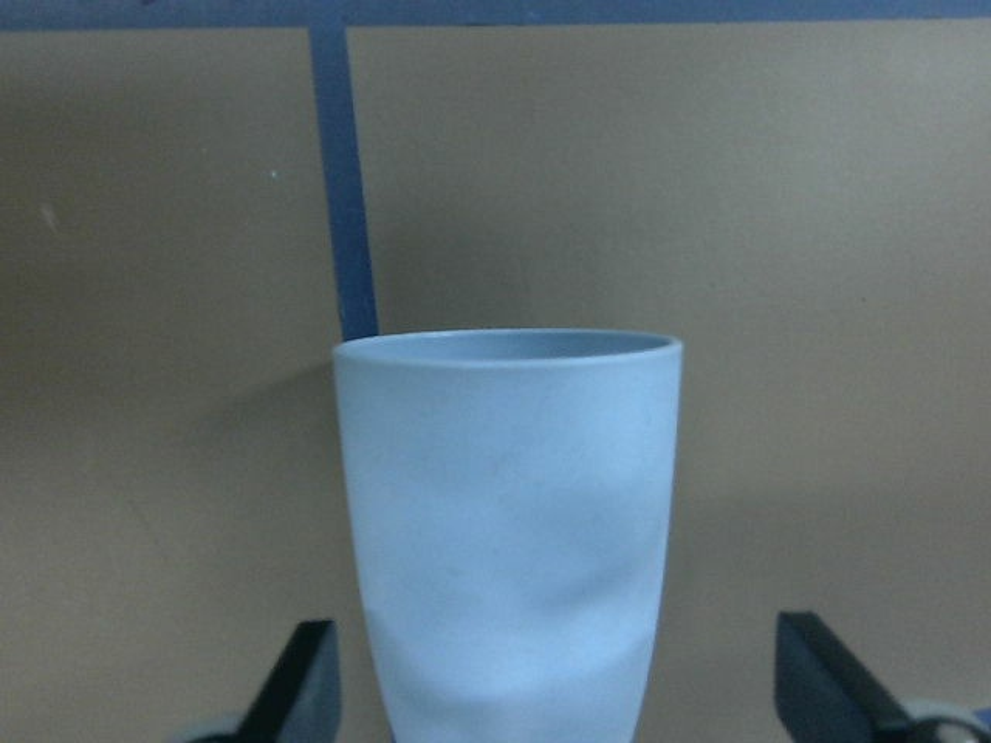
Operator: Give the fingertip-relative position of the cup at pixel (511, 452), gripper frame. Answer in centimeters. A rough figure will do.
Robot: 1 cm left; 4 cm up; 1 cm back
